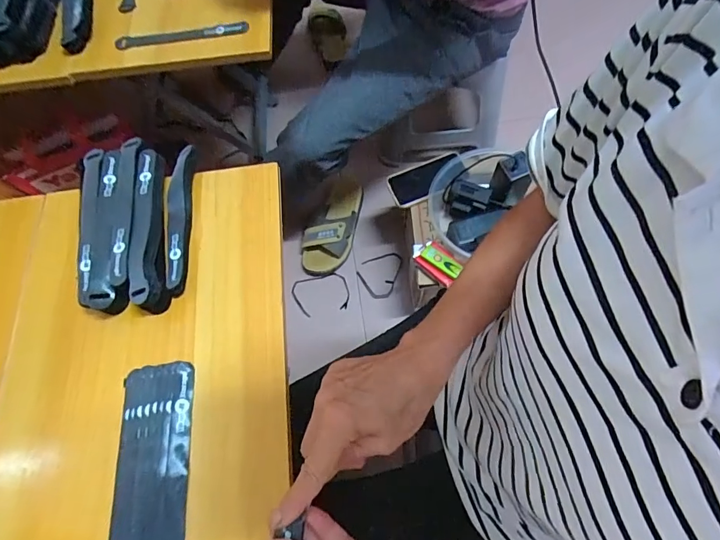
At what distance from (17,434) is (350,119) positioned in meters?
0.622

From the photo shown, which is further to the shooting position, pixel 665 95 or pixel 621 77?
pixel 621 77

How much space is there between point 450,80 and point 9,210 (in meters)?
0.742

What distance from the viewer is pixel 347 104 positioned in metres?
0.730

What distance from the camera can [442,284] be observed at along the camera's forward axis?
2.523 ft

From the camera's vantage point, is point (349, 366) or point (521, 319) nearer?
point (521, 319)

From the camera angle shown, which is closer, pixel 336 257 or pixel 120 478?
pixel 120 478

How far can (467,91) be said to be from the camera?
3.016ft

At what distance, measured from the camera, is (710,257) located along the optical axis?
151mm

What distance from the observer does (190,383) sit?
41.6cm

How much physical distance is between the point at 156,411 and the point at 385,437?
25.3 centimetres

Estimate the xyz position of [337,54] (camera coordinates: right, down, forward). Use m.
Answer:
(-0.068, -0.654, 1.253)

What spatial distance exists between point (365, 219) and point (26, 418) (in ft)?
2.489

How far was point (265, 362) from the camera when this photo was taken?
1.384 ft

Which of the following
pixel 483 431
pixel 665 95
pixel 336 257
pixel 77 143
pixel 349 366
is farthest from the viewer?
pixel 336 257

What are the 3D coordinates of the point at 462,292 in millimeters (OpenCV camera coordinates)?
(83, 19, 335)

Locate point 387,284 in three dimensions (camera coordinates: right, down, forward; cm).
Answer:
(6.5, 3.3, 96.5)

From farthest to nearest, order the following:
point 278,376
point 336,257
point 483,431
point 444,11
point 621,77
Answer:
point 336,257
point 444,11
point 278,376
point 483,431
point 621,77

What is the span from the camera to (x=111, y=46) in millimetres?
604

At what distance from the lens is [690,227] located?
155 mm

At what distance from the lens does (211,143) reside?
1026 mm

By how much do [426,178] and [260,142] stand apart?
2.032 ft

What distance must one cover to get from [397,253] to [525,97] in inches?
20.20
